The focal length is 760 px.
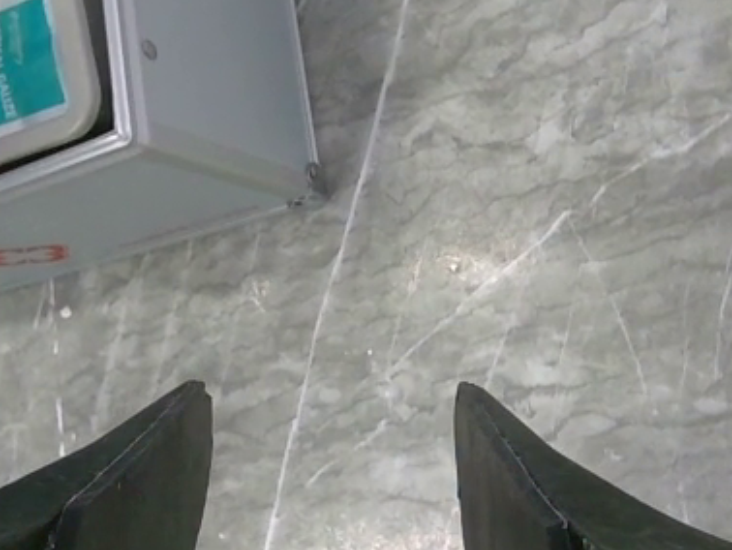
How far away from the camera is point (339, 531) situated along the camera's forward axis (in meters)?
0.306

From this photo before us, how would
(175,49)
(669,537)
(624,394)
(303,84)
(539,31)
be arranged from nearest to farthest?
(669,537) < (175,49) < (624,394) < (539,31) < (303,84)

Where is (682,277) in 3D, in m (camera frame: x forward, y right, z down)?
(0.258, 0.107, 0.001)

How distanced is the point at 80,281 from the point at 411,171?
0.586 ft

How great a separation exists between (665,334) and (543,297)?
1.71 inches

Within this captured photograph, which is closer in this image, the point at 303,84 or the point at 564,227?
the point at 564,227

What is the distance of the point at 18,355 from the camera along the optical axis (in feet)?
1.273

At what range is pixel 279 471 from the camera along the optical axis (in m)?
0.319

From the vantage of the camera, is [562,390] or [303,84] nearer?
[562,390]

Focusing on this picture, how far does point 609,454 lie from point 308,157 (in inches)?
6.47

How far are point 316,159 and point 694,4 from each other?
15.0cm

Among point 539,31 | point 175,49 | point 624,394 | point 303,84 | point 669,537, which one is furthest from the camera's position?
point 303,84

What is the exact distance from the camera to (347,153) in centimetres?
31.4

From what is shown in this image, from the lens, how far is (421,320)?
0.297 metres

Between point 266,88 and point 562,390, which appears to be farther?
point 266,88

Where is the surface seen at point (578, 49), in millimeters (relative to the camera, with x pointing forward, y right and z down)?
(278, 76, -81)

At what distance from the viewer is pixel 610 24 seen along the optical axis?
273mm

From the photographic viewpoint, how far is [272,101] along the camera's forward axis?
0.294m

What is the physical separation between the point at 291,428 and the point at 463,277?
97 mm

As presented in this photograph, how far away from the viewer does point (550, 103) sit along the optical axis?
0.280m

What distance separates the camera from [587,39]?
10.87 inches

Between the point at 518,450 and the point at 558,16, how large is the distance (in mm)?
218

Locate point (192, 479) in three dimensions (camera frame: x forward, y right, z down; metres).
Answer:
(0.130, -0.030, 0.035)
